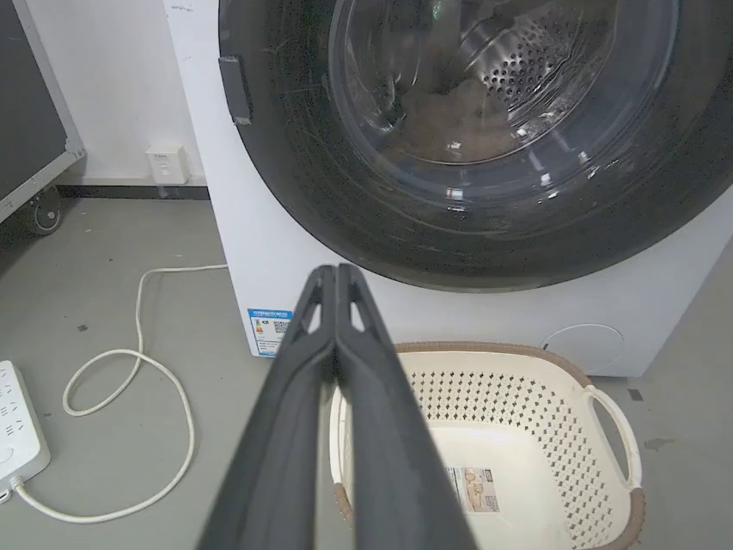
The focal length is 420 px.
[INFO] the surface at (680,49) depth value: 0.347 m.
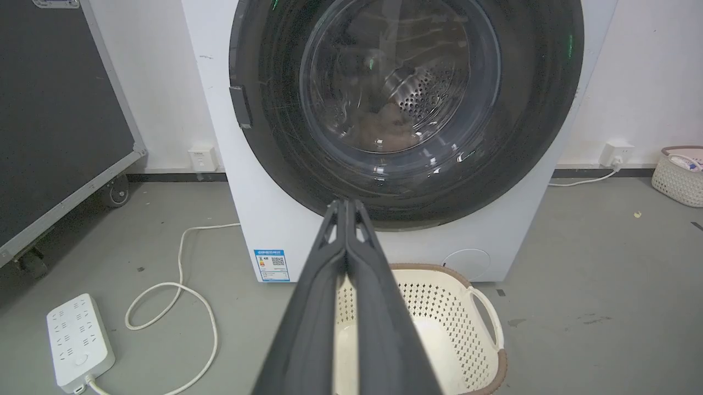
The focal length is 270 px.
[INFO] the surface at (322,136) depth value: 0.478 m.
